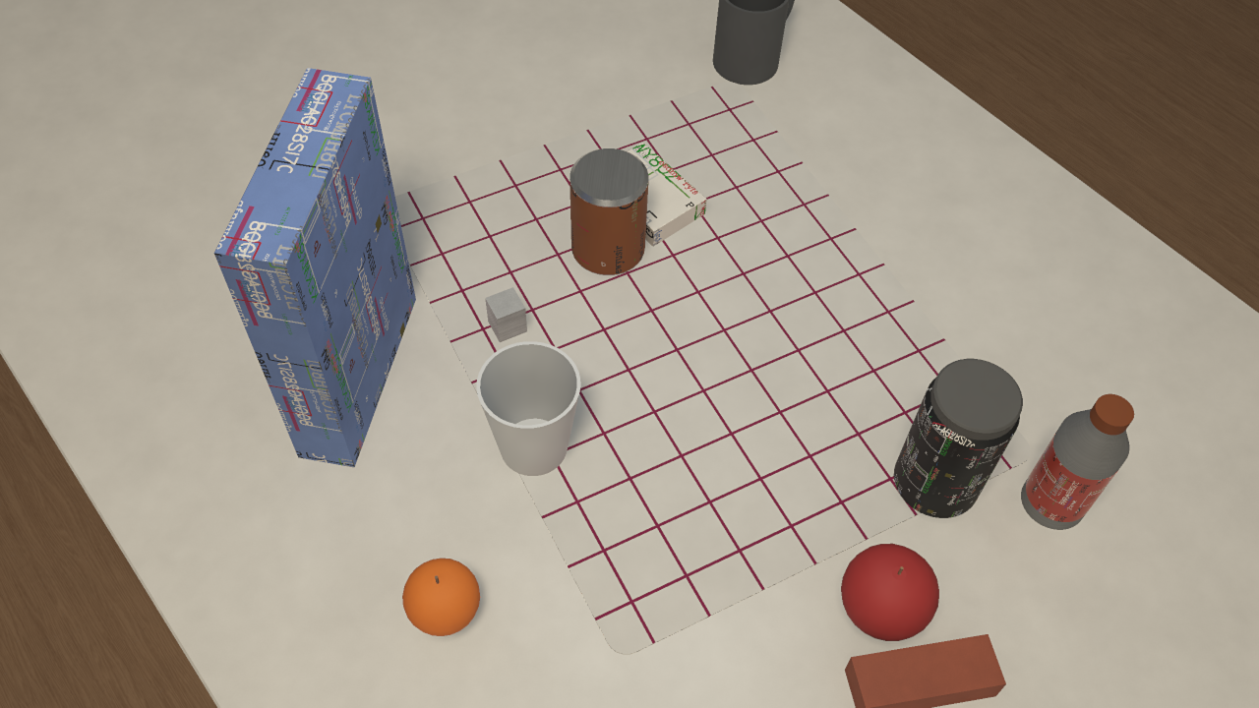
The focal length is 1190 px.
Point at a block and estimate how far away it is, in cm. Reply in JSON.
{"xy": [927, 675], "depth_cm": 93.2}
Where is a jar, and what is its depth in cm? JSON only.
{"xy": [957, 438], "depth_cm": 93.7}
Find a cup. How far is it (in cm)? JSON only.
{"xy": [530, 398], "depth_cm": 106.3}
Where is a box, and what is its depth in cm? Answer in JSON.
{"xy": [322, 265], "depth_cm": 89.1}
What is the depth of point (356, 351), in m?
1.007
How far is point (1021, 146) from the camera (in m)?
1.304
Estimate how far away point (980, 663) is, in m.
0.939
